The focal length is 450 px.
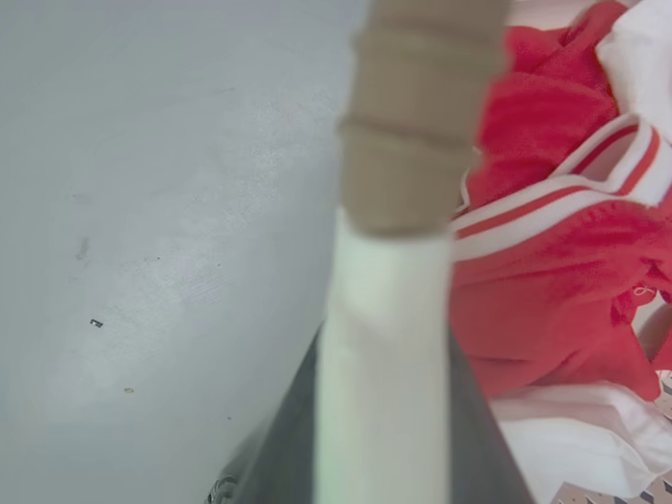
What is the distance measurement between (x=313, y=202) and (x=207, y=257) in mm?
105

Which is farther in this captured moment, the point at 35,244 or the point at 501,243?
the point at 35,244

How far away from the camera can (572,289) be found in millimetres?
152

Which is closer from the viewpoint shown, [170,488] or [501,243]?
[501,243]

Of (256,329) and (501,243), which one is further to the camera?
(256,329)

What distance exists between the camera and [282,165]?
39.8cm

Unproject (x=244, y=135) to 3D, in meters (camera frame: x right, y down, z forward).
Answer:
(-0.076, -0.098, 0.395)

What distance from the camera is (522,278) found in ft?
0.508

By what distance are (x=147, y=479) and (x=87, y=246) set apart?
22.9 centimetres

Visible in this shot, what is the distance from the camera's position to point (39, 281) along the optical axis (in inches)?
16.85

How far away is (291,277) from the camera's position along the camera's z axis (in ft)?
1.351

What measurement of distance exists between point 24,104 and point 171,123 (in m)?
0.120

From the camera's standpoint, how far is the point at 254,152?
15.64 inches

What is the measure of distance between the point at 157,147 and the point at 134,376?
207mm

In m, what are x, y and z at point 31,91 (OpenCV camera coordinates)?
(-0.247, -0.131, 0.396)

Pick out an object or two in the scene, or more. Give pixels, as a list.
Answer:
- white loop handle [379, 300]

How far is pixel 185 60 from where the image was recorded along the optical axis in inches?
15.19

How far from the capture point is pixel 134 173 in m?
0.407
